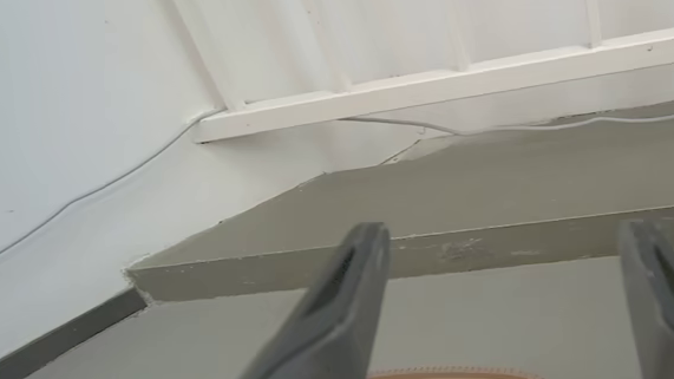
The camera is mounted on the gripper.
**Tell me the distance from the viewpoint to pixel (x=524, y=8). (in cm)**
about 97.1 cm

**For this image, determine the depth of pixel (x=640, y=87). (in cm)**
about 94.0 cm

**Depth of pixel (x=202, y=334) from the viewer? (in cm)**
about 96.1 cm

